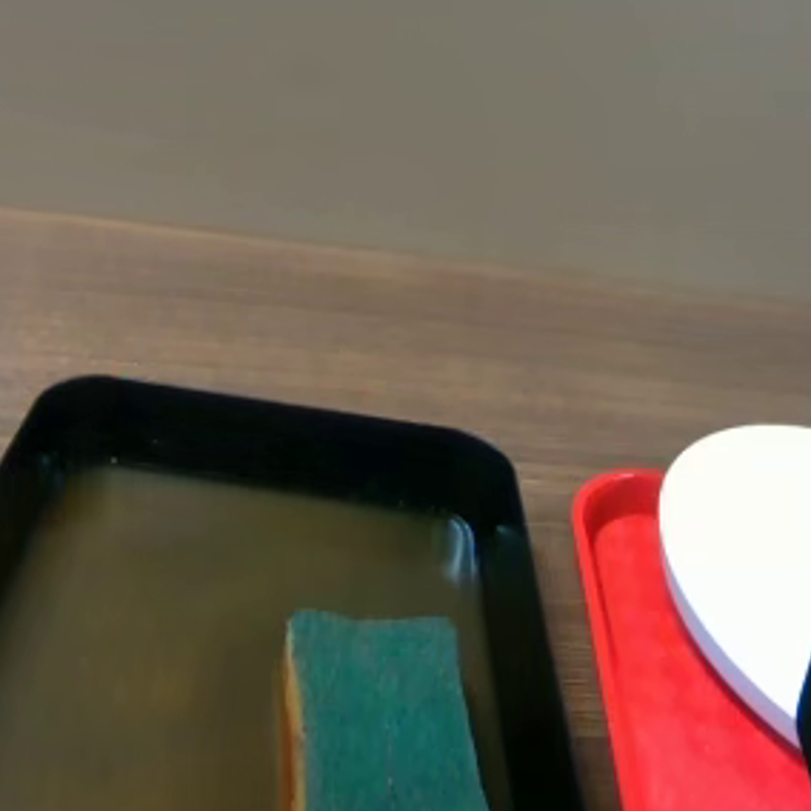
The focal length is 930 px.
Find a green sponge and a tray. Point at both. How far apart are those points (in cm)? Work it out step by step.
Green sponge: at (386, 801), depth: about 24.1 cm
Tray: at (718, 801), depth: about 28.7 cm
Gap across the image: about 10.8 cm
Depth gap = 28.7 - 24.1 = 4.6 cm
Distance = sqrt(gap across the image^2 + depth gap^2) = sqrt(10.8^2 + 4.6^2) = 11.7 cm
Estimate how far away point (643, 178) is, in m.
0.622
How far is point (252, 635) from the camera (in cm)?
31.7
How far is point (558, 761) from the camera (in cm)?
25.7
